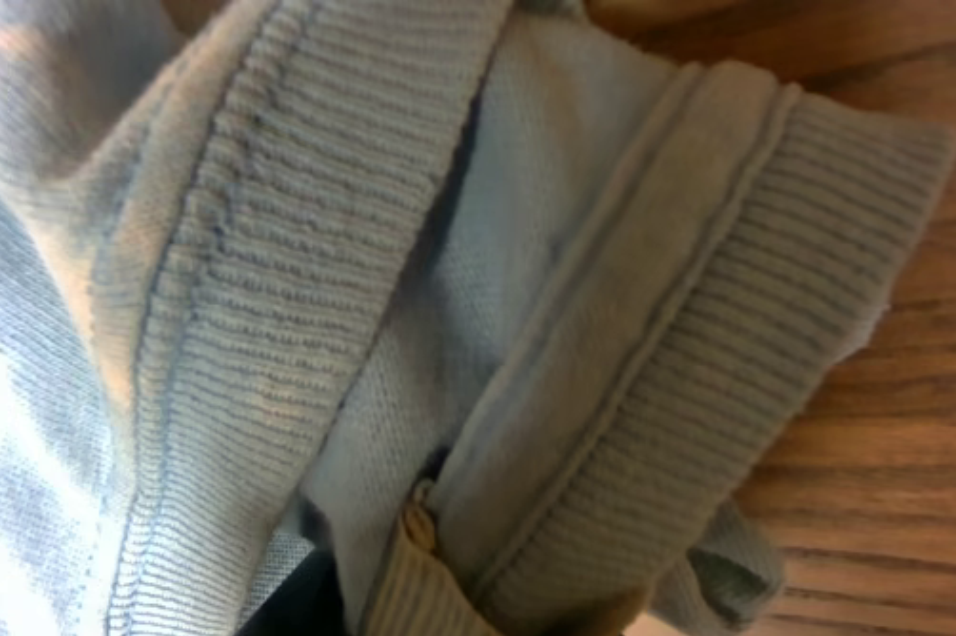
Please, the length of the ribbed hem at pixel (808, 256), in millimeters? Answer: Roughly 58 millimeters at its longest.
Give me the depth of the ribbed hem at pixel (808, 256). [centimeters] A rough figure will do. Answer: I'd say 6 centimeters.
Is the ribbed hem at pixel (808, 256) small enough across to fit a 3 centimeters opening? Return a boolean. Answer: True
